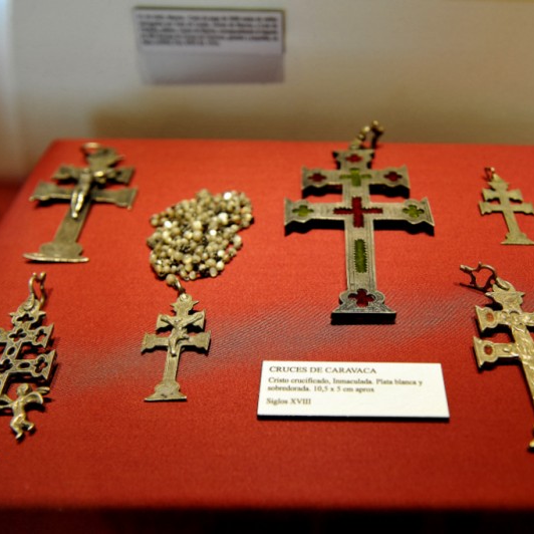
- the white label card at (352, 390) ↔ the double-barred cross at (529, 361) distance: 82mm
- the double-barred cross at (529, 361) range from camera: 360mm
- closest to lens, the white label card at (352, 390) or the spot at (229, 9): the white label card at (352, 390)
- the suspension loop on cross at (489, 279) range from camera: 393mm
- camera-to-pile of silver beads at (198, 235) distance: 412mm
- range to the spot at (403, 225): 430mm
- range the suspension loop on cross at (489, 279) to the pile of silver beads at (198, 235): 150mm
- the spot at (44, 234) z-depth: 425mm
